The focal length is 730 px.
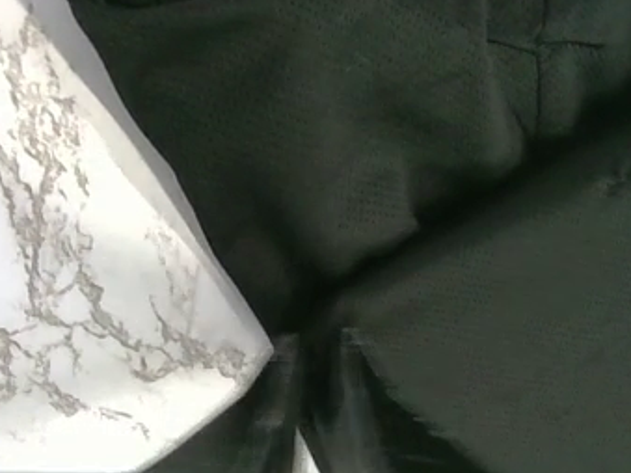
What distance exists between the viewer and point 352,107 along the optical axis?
136mm

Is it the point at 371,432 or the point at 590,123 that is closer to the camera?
the point at 371,432

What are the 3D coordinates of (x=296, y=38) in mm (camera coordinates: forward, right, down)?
(127, -3, -34)

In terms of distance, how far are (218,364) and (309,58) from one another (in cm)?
6.5

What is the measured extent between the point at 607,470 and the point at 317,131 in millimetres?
136

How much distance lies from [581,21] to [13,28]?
0.11 meters

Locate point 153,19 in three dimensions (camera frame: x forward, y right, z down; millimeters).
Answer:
(119, -26, -35)

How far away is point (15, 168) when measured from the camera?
0.409 ft

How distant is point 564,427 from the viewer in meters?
0.19

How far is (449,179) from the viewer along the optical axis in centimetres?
15.4

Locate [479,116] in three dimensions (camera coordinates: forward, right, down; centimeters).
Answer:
(14.8, 3.3, -2.4)

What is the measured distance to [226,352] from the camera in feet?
0.50

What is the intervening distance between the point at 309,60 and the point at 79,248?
5.4cm

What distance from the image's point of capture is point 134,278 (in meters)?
0.14

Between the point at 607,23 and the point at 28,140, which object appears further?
the point at 607,23

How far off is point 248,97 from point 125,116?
2.2 cm

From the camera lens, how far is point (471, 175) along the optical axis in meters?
0.15

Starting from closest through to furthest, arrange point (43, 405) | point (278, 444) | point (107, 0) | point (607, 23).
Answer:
point (278, 444) < point (107, 0) < point (43, 405) < point (607, 23)

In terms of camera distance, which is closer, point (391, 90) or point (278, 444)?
point (278, 444)

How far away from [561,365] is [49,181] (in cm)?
12.5

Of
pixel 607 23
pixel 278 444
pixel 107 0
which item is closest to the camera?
pixel 278 444

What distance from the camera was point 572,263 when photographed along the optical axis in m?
0.17

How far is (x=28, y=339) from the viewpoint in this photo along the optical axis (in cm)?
13.4
